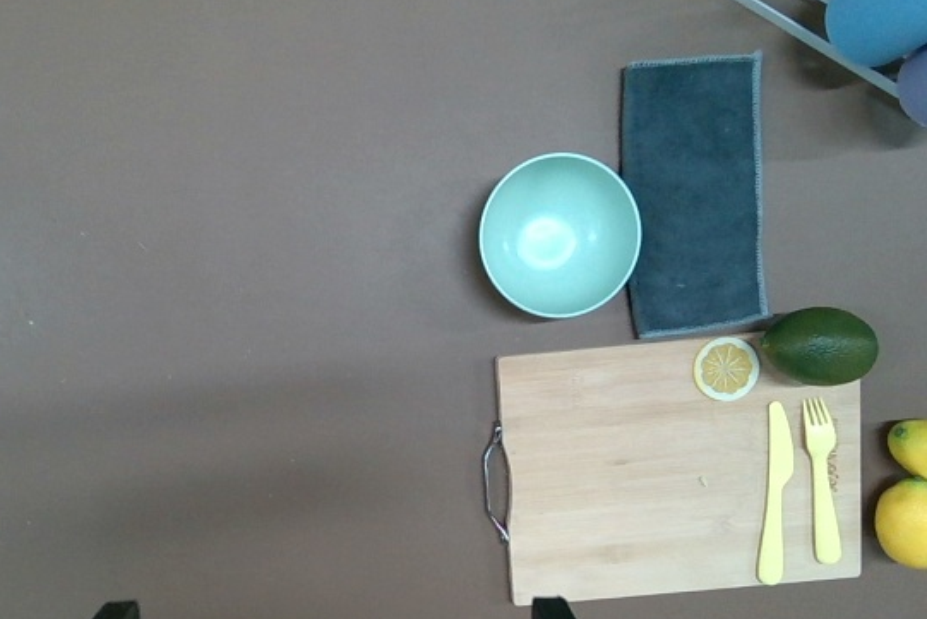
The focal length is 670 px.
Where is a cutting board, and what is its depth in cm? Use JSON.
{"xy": [636, 472], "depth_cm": 60.6}
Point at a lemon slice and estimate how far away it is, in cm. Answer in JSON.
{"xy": [727, 364], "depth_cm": 59.2}
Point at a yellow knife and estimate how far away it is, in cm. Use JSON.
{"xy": [780, 446], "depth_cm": 60.2}
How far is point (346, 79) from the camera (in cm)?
57.8
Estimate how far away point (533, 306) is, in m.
0.560
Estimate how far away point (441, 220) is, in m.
0.592
